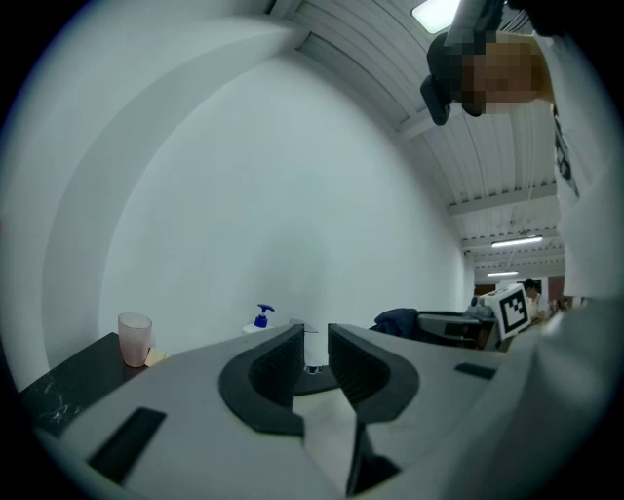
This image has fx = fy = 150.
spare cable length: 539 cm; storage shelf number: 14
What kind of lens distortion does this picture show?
Strong fisheye curvature with dark corners
How much further away from here is the surface at x=437, y=294 than the surface at x=289, y=186, in inches?
30.3 inches
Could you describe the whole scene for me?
A gripper with dark jaws reaches into view in front of a large, plain white wall, with a dark tabletop holding a pale pinkish cup on the left and a blue pump top near the middle. On the right, a person in a dark cap and a light top leans in, with their face pixelated. Behind them, a long room stretches away under a ribbed ceiling with bright lights.
Does the point at x=313, y=345 sit beyond the 9 inches mark from the camera? Write 1 for yes and 0 for no.
1
whats closer to the camera the surface at x=343, y=188 or the surface at x=299, y=213
The surface at x=299, y=213
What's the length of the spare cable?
539 cm
How far away does the surface at x=336, y=299 sit from the point where this was shot, in inches?
21.5 inches
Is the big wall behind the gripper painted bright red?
No, the wall is plain white.
